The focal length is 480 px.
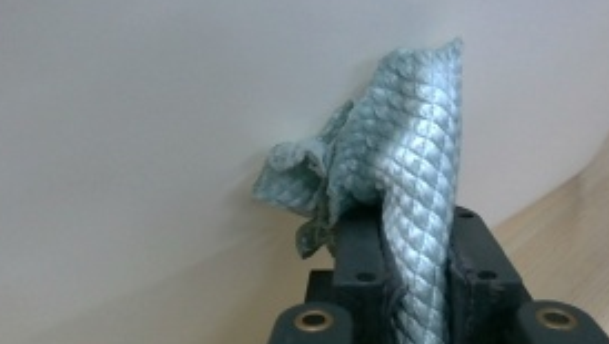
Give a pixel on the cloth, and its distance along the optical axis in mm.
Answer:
[412,218], 87 mm

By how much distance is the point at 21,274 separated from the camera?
0.328 ft

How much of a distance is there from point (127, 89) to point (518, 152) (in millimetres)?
136

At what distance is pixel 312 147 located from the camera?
9.1 cm

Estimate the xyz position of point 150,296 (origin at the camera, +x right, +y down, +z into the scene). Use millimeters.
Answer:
(-33, 27, 107)

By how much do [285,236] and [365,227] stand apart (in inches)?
0.94

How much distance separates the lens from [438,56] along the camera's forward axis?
8.9 centimetres

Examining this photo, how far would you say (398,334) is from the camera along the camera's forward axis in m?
0.080

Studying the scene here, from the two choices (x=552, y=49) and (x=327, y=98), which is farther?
(x=552, y=49)

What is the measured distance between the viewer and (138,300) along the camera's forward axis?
0.373 feet

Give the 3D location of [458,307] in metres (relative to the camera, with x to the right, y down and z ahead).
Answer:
(0.026, 0.023, 0.076)

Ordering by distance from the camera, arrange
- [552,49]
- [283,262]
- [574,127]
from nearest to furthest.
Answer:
[283,262]
[552,49]
[574,127]

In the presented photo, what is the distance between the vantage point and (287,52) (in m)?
0.078

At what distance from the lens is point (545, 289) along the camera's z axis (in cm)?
17.7

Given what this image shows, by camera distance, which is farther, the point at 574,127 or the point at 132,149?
the point at 574,127

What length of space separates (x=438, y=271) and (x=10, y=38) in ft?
0.248

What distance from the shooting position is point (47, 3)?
2.97 inches
